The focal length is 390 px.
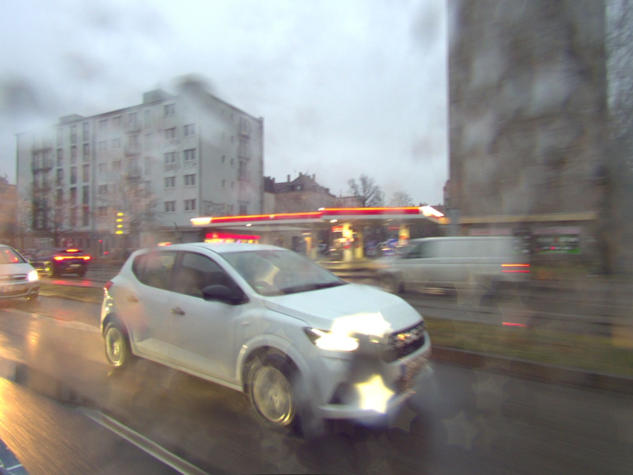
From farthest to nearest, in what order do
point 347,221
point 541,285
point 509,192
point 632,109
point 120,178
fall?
point 120,178 > point 509,192 > point 347,221 > point 541,285 > point 632,109

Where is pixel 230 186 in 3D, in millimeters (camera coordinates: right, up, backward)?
(-10605, 6113, -47802)

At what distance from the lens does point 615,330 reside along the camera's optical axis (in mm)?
18100

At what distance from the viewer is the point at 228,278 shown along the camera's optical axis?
5054mm

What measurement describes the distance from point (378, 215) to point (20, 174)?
5629cm

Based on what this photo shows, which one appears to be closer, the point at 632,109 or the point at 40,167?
the point at 632,109

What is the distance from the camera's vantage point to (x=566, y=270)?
19.5 m

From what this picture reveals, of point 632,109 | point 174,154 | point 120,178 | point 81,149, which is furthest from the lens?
point 81,149

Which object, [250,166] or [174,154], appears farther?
[250,166]

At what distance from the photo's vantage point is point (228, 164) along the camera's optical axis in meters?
47.5

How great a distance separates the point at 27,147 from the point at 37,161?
11.9 ft

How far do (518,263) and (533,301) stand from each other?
116 cm

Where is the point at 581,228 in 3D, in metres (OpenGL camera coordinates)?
(23.10, 0.79, -35.85)

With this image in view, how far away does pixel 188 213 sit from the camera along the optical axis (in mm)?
43648

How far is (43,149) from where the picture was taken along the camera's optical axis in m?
54.6

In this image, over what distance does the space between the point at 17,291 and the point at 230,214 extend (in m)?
37.6

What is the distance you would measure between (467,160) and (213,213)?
27.5 meters

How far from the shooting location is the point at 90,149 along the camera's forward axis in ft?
167

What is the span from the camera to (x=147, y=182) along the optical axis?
37447 millimetres

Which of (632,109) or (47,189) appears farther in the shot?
(47,189)

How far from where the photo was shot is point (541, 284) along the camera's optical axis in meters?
12.2

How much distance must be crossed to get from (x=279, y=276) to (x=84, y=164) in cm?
5644

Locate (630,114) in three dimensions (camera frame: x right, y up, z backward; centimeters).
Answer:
(363, 139, -478)
